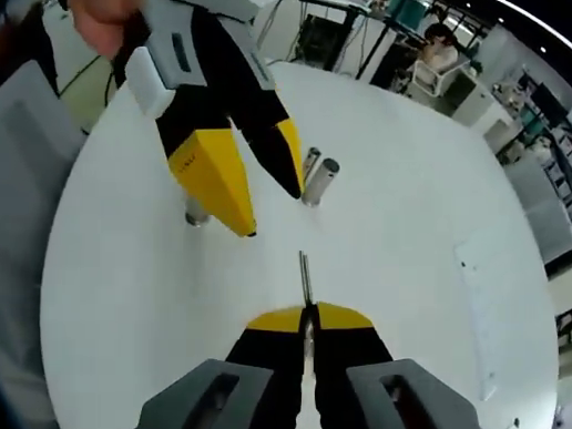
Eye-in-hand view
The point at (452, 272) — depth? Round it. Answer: 11 in
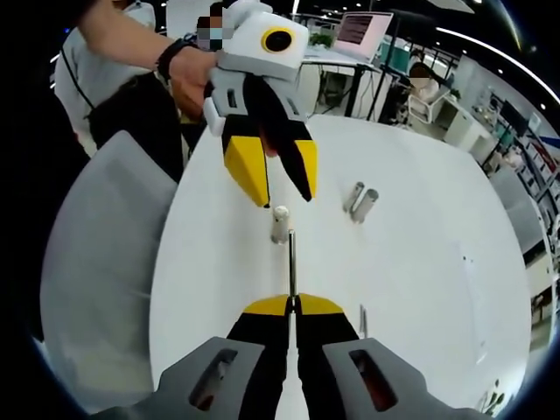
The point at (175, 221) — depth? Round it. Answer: 11 in
